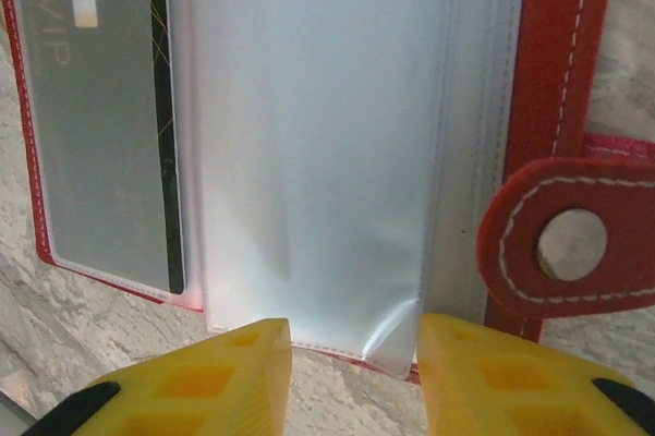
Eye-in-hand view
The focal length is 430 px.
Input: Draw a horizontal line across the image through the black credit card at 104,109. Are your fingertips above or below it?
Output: The fingertips appear below the black credit card at 104,109 in the image.
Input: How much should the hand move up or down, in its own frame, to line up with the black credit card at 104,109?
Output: Move 4.0 centimetres up.
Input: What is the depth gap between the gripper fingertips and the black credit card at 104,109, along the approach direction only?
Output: 3.9 centimetres more.
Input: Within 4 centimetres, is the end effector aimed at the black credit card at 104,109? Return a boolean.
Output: false
